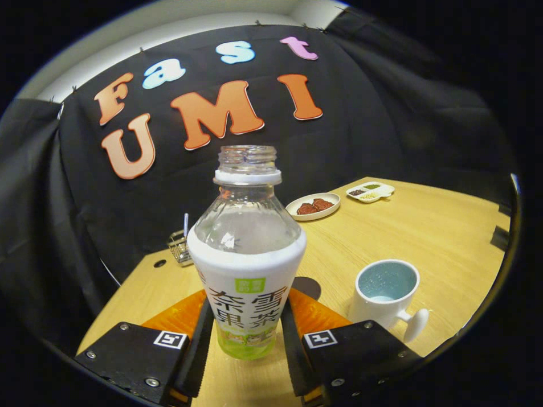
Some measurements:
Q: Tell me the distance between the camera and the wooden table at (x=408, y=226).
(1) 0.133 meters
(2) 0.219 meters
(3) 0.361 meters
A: (3) 0.361 meters
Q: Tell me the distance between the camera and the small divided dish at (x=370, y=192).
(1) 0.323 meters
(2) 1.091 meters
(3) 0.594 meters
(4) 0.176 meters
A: (3) 0.594 meters
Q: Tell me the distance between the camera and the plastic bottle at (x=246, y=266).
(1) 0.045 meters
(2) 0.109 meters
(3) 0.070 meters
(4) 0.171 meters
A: (3) 0.070 meters
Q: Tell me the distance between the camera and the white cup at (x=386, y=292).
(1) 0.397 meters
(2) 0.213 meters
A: (2) 0.213 meters
